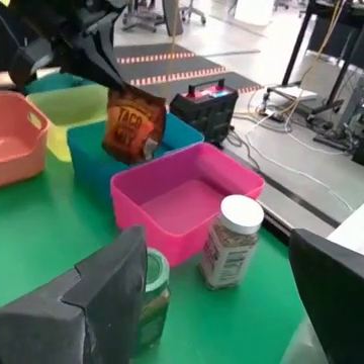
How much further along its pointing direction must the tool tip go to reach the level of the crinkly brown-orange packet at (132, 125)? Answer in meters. approximately 0.340 m
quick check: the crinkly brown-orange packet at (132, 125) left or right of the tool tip left
